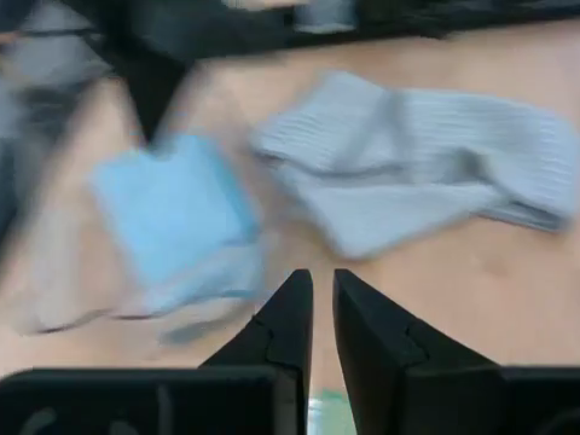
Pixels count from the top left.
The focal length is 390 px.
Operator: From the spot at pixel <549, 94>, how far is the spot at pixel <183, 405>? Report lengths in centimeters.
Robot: About 44.5 cm.
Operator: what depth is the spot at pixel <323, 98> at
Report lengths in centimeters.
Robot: About 40.3 cm.
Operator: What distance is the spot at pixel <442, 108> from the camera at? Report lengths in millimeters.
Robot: About 339 mm.
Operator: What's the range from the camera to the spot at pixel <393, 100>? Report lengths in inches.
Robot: About 14.3 in.
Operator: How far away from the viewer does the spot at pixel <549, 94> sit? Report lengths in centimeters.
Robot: About 37.3 cm.
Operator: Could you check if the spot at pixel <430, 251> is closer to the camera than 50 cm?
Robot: Yes.
